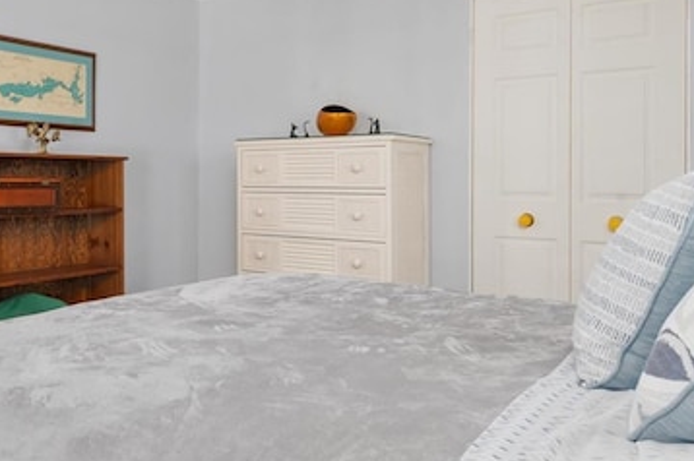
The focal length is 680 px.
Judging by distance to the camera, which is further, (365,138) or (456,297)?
(365,138)

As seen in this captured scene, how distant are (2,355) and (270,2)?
3.62 metres

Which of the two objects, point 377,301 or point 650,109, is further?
point 650,109

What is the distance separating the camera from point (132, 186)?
4259 mm

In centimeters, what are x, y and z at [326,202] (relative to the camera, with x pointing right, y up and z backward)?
(-12, 16, -376)

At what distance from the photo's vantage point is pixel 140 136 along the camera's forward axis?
428 centimetres

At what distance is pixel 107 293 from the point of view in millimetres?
3834

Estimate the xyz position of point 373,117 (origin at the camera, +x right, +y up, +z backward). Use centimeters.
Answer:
(15, 69, -412)

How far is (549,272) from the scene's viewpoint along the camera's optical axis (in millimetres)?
3708

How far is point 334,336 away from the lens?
153cm

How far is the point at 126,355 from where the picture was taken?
50.6 inches

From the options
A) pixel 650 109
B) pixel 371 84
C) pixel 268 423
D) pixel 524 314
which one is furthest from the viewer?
pixel 371 84

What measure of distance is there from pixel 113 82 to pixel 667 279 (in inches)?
144

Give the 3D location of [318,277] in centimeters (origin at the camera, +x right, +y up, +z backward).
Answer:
(-10, -16, -238)

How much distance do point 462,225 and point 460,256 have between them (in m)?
0.17

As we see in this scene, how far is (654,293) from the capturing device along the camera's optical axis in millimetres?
1134

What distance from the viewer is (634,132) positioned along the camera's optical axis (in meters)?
3.48

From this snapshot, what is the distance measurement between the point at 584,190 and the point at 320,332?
7.95ft

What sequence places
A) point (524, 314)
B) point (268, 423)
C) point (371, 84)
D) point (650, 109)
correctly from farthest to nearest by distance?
point (371, 84), point (650, 109), point (524, 314), point (268, 423)

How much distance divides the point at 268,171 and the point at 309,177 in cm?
29

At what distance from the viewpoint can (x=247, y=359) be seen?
51.0 inches

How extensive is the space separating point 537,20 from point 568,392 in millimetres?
2942
